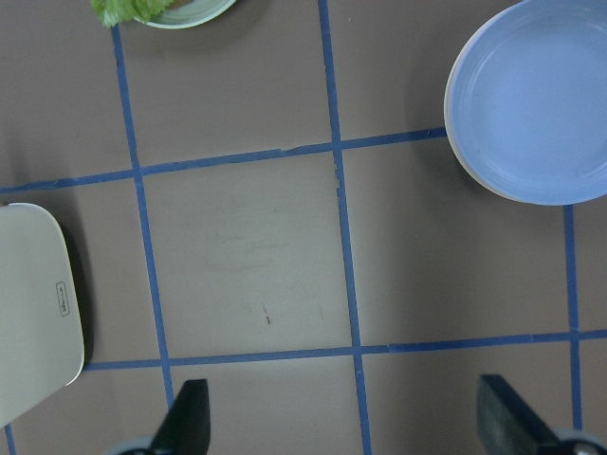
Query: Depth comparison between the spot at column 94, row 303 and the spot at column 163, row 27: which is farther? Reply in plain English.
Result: Between the spot at column 94, row 303 and the spot at column 163, row 27, the greater distance from the camera belongs to the spot at column 94, row 303.
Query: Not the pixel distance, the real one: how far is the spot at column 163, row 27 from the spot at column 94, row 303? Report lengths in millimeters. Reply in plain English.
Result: In the real scene, the spot at column 163, row 27 and the spot at column 94, row 303 are separated by 343 mm, point to point.
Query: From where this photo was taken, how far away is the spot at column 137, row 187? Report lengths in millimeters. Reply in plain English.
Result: The spot at column 137, row 187 has a depth from the camera of 530 mm.
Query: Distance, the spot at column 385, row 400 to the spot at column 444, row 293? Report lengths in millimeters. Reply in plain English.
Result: Straight-line distance, the spot at column 385, row 400 to the spot at column 444, row 293: 147 mm.
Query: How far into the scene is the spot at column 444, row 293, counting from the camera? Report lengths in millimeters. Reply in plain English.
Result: The spot at column 444, row 293 is at a depth of 499 mm.
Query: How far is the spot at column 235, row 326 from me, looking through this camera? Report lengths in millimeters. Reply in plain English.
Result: The spot at column 235, row 326 lies at roughly 536 mm from the camera.
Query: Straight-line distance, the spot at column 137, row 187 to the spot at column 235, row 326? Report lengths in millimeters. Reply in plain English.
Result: The spot at column 137, row 187 and the spot at column 235, row 326 are 206 mm apart.
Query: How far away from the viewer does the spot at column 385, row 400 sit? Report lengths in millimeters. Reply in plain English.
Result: The spot at column 385, row 400 lies at roughly 523 mm from the camera.
